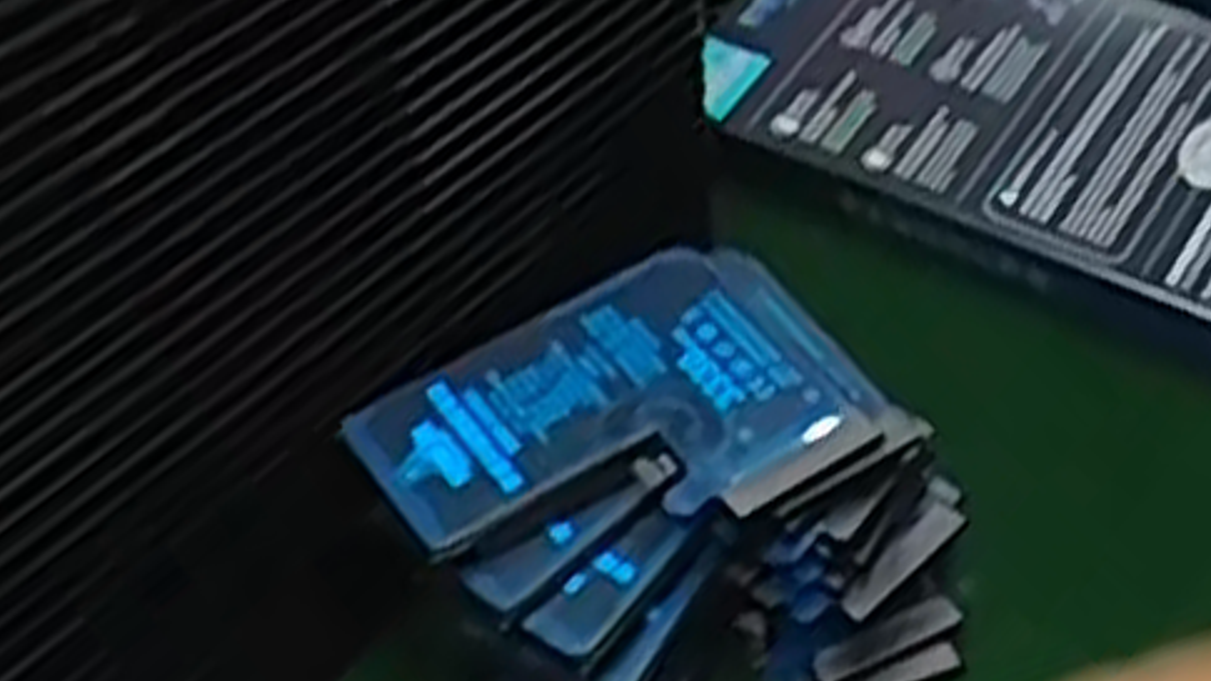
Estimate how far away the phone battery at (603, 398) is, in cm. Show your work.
Edge pixels: (409, 535), (815, 322)
Physical span ≈ 8.2 cm
Apparent span = sqrt((815 - 409)^2 + (535 - 322)^2) = 458 px
Focal length ≈ 1920 px
Distance = focal length * physical span / apparent span = 1920 * 8.2 / 458 = 34.4 cm
